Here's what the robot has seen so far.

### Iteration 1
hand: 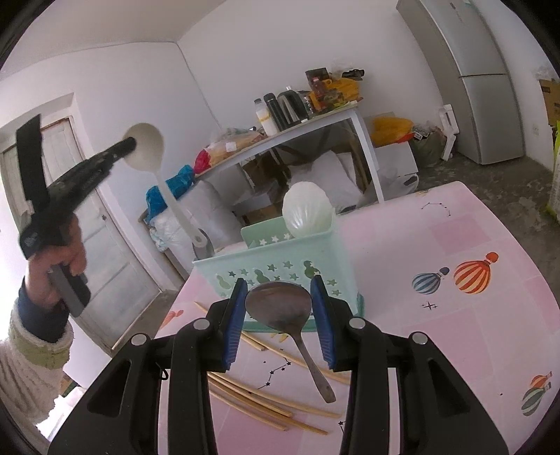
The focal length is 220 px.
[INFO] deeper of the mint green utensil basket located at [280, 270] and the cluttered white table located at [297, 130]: the cluttered white table
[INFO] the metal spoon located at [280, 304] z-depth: 0.115 m
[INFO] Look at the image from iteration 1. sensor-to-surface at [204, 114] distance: 2.283 m

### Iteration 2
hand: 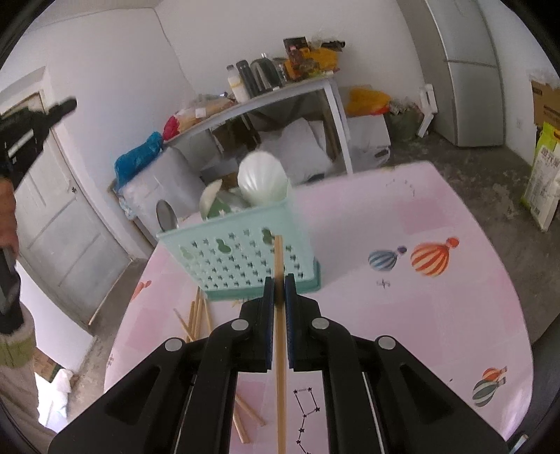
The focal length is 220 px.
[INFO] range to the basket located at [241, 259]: 0.261 m
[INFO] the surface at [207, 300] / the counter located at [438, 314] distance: 0.336 m
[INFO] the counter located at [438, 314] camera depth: 0.182 m

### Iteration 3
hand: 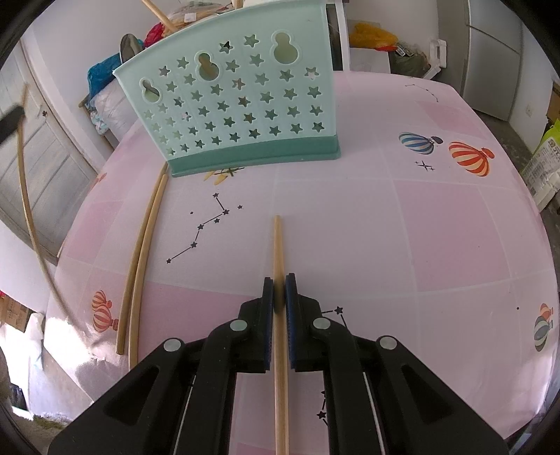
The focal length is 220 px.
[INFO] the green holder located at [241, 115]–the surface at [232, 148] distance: 0.036 m
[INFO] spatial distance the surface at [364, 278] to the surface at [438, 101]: 0.349 m
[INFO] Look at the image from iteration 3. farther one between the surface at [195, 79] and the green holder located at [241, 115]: the green holder located at [241, 115]

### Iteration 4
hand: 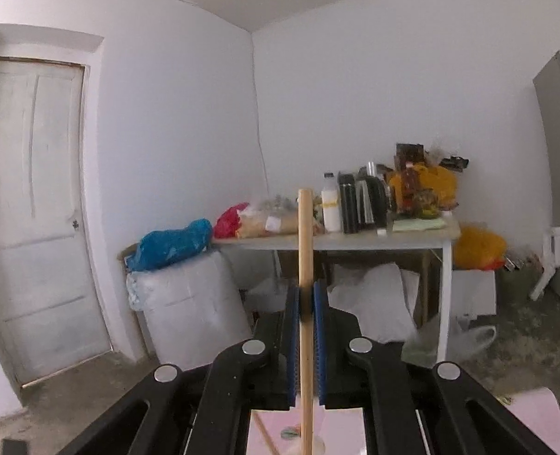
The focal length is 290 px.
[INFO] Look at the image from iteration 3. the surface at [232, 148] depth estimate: 0.189 m
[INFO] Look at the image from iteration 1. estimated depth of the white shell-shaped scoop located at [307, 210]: 0.234 m
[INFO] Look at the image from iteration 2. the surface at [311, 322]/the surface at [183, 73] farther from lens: the surface at [183, 73]
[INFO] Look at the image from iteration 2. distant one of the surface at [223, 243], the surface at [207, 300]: the surface at [207, 300]
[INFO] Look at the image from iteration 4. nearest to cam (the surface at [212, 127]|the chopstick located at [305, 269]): the chopstick located at [305, 269]
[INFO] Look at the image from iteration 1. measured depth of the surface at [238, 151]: 1.180 m
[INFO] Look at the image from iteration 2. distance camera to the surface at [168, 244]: 0.260 m
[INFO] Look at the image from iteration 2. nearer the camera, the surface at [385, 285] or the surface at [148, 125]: the surface at [385, 285]
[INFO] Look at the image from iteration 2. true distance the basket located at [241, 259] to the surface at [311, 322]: 0.188 m
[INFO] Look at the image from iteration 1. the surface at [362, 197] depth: 1.490 m
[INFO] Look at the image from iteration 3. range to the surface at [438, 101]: 0.236 m
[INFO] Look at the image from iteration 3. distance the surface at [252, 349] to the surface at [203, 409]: 0.032 m
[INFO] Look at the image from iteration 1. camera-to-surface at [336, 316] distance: 0.082 m
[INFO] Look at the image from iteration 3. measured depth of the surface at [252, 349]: 0.069 m
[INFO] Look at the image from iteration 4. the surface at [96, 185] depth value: 1.408 m
